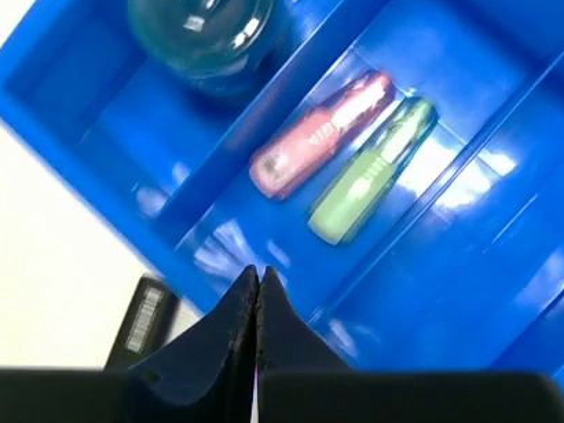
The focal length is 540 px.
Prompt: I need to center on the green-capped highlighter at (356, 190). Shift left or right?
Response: right

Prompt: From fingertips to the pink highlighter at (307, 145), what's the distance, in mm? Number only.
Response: 131

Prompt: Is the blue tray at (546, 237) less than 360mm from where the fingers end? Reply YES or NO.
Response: YES

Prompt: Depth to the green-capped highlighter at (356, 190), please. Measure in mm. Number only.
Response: 264

